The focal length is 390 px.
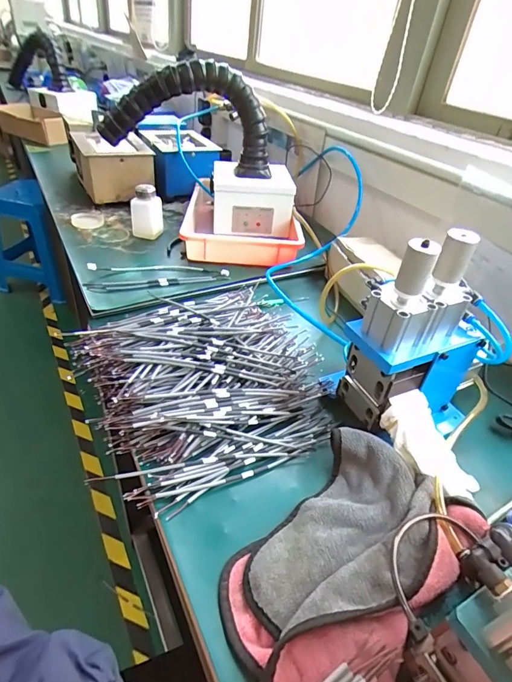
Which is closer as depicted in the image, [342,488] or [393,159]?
[342,488]

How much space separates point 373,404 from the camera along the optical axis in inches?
19.12

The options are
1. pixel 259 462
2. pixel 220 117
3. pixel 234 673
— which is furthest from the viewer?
pixel 220 117

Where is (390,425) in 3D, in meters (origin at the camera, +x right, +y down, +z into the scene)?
(0.157, 0.098, 0.457)

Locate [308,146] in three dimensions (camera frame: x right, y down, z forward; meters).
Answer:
(0.131, -0.487, 0.980)

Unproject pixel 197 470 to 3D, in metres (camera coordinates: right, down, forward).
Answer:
(-0.065, 0.146, 0.440)

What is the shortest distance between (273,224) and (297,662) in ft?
2.49

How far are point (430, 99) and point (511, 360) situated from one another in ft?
1.86

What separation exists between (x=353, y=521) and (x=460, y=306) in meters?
0.26

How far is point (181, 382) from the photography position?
0.49 m

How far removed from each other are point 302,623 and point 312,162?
944 millimetres

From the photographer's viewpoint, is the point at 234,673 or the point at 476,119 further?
the point at 476,119

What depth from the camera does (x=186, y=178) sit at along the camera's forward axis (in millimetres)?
1003

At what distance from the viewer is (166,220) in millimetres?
955

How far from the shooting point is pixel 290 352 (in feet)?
1.85

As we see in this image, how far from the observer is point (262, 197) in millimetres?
823

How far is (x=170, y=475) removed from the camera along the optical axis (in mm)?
429

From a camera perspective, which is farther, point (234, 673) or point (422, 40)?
point (422, 40)

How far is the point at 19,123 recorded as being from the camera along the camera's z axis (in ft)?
4.30

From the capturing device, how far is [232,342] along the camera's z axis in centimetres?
52.3

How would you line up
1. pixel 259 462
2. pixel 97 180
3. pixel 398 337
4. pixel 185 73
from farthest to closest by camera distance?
pixel 97 180 → pixel 185 73 → pixel 259 462 → pixel 398 337

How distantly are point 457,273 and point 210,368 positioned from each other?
0.993 ft

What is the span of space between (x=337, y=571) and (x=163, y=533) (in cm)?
17.5
